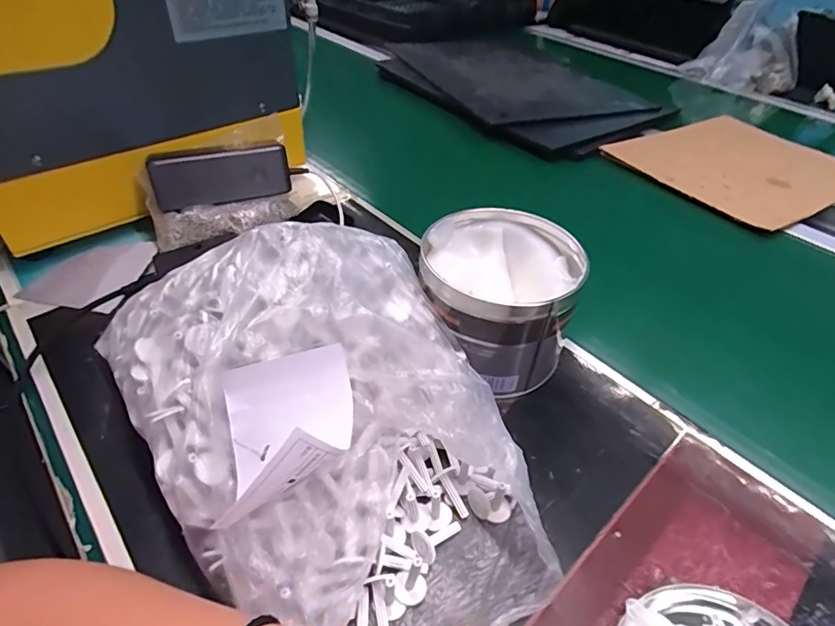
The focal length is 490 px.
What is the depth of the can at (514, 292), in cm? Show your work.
Opposite edges: (504, 207), (504, 398)
True span ≈ 15.9 cm
Apparent span = 398 - 207 = 191 px
Depth = focal length · true span / apparent span = 490 · 15.9 / 191 = 40.8 cm
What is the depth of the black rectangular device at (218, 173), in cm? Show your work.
Opposite edges: (150, 185), (288, 163)
True span ≈ 13.9 cm
Apparent span = √((288 - 150)² + (185 - 163)²) = 140 px
Depth = focal length · true span / apparent span = 490 · 13.9 / 140 = 48.6 cm
